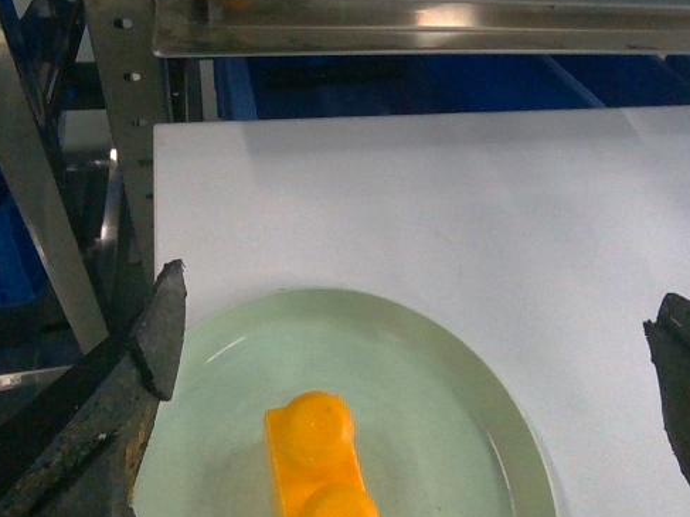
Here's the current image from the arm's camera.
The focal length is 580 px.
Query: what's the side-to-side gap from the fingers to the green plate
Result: It comes to 3.6 cm to the right.
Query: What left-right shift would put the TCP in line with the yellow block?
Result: I'd say 2.5 cm to the left.
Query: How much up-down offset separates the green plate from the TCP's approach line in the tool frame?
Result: Target offset 14.8 cm down.
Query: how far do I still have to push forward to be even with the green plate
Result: 10.1 cm.
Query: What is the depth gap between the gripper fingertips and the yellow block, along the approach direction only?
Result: 4.5 cm along the approach axis.
